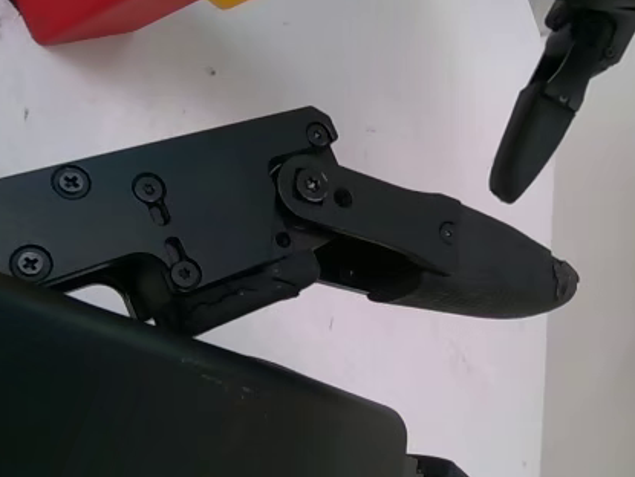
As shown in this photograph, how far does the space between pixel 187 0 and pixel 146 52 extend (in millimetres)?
39

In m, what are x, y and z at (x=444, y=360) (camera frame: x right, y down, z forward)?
(0.094, 0.090, 0.435)

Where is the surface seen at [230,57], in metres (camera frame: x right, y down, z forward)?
(-0.039, -0.081, 0.276)

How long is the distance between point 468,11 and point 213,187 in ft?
1.90

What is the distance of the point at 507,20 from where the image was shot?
2.405 feet

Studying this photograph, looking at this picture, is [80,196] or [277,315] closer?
[80,196]

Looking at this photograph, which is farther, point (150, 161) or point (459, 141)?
point (459, 141)

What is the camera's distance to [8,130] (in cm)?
18.4

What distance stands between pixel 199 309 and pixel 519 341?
57.8 cm

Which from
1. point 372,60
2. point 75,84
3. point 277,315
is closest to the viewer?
point 75,84

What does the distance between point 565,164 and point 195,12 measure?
99.7 cm

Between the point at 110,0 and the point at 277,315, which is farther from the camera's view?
the point at 277,315

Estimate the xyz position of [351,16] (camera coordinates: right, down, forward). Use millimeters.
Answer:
(22, -139, 381)

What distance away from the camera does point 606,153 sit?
107.6 cm

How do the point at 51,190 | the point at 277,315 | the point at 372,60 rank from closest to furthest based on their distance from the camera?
the point at 51,190 → the point at 277,315 → the point at 372,60

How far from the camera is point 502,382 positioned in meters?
0.54

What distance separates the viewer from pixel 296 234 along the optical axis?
0.298 feet

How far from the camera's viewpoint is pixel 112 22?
7.78 inches

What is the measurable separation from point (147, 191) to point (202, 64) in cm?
19.3

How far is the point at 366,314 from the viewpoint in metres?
0.35

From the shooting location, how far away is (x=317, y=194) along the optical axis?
0.09m

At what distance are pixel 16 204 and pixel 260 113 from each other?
224 millimetres

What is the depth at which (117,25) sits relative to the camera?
0.667 ft
